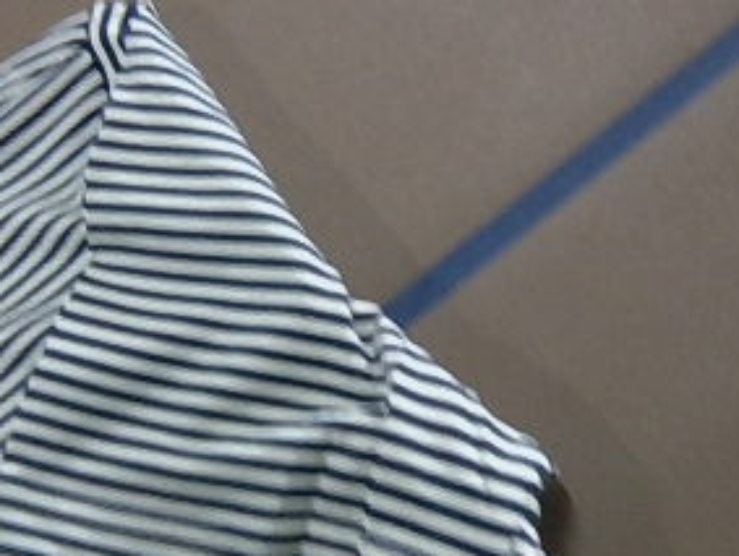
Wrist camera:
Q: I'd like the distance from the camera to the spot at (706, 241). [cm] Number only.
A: 30.7
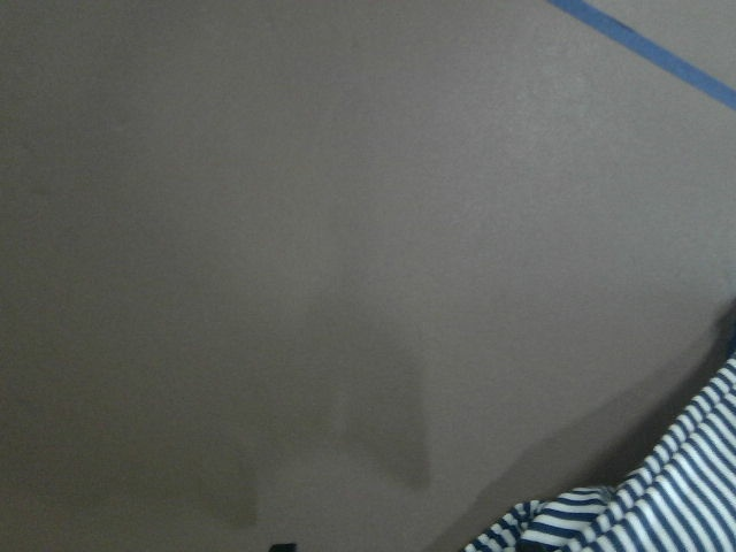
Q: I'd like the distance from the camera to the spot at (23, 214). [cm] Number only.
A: 17.3
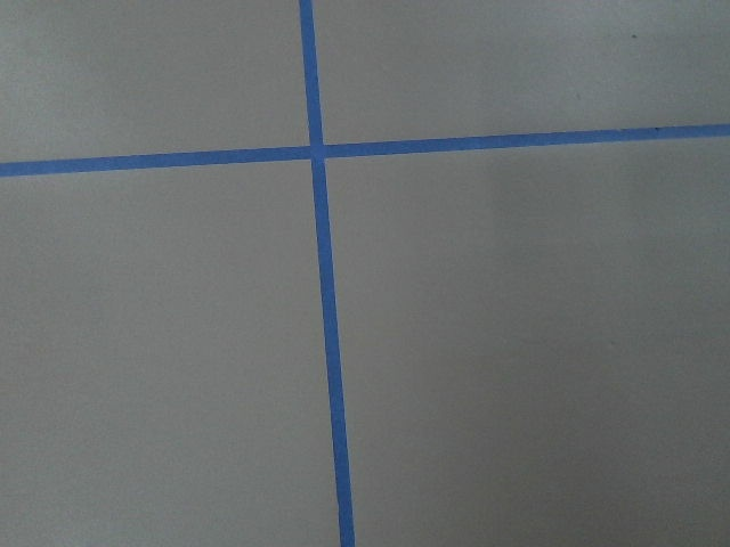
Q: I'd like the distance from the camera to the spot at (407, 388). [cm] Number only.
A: 38.3
